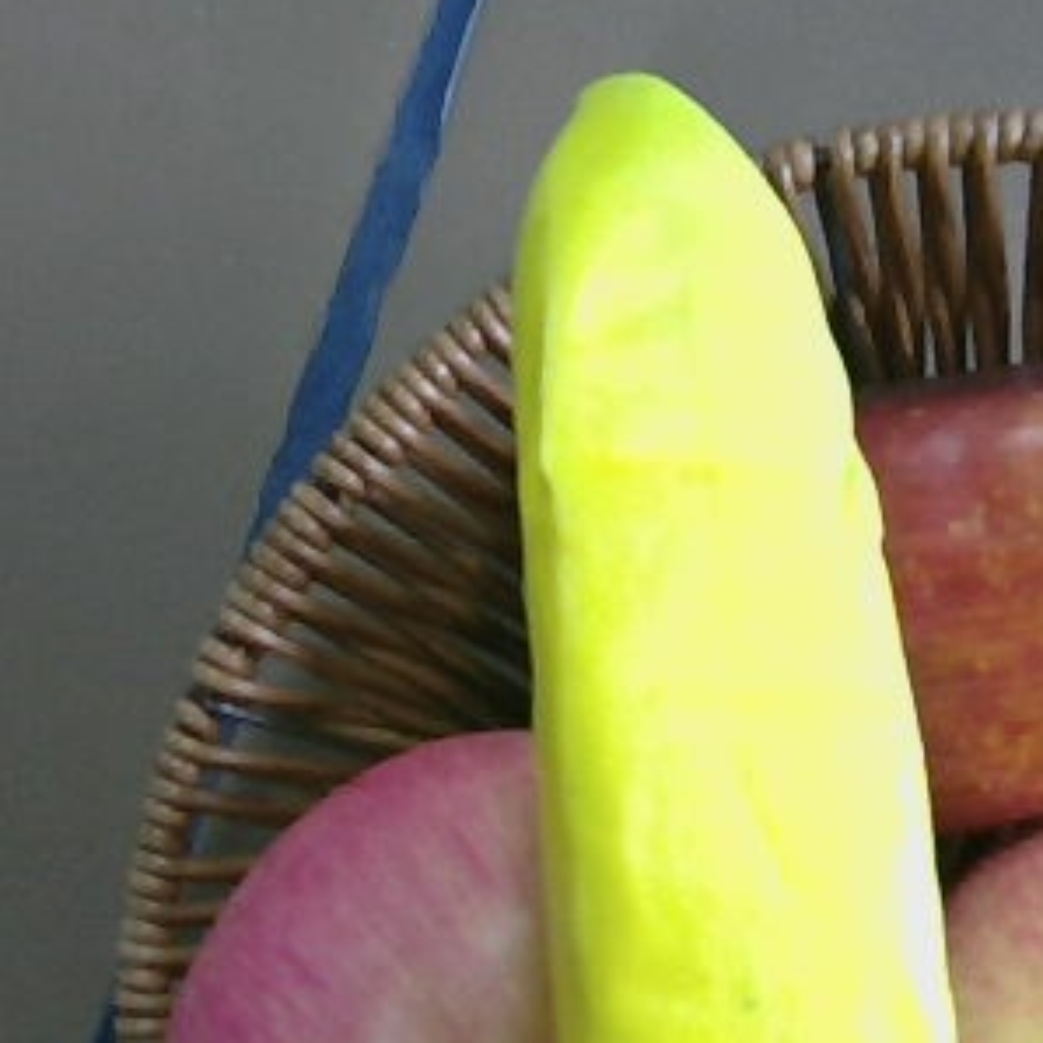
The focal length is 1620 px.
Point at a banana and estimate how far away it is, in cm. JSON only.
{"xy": [747, 939], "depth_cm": 13.9}
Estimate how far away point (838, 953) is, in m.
0.138
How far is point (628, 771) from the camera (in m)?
0.147
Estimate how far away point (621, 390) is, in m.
0.161
